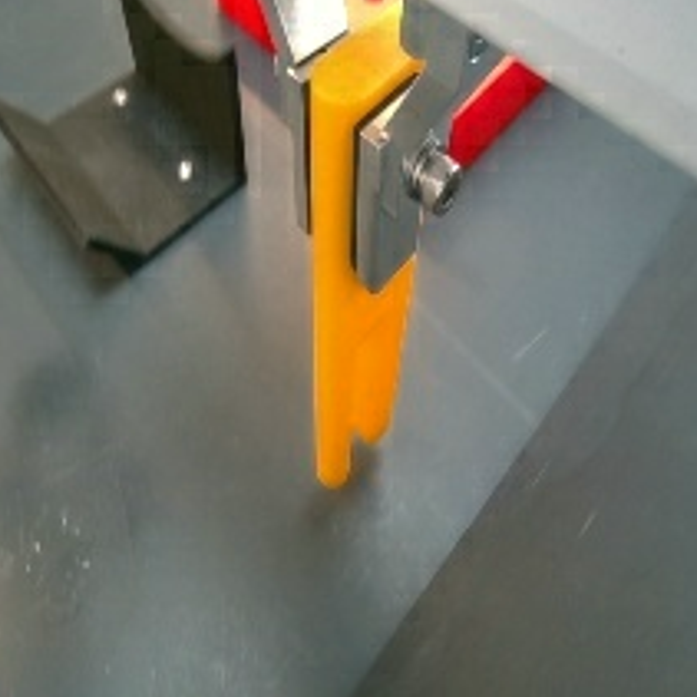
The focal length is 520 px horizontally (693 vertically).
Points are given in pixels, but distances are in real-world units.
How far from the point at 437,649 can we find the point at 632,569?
0.239 feet

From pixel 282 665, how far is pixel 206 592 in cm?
4.1

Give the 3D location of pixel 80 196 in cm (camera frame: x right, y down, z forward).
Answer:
(-15.5, -6.6, 29.0)

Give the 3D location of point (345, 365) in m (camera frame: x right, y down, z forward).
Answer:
(-0.001, 0.004, 0.188)

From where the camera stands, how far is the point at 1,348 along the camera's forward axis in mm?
271

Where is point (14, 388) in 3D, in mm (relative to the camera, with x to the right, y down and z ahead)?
(-174, 16, 261)

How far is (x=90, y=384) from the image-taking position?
26.6 centimetres

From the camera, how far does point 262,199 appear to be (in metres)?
0.329

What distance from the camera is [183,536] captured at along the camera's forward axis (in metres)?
0.237

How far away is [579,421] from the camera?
0.250 metres

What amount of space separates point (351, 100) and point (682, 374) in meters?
0.195

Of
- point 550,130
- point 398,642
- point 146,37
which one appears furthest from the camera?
point 550,130

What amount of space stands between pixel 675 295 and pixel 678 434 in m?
0.092

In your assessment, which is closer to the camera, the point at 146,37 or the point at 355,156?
the point at 355,156

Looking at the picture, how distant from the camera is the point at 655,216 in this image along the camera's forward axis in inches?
13.67

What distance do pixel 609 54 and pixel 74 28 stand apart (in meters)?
0.444

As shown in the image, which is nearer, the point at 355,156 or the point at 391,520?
the point at 355,156

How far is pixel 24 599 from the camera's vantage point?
0.723 feet

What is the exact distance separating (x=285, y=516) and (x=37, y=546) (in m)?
0.113

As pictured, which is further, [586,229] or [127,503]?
[586,229]

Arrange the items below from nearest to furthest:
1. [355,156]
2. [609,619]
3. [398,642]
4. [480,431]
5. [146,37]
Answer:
[355,156], [609,619], [398,642], [480,431], [146,37]

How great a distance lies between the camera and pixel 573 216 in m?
0.342

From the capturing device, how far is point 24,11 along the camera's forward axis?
39.8 cm
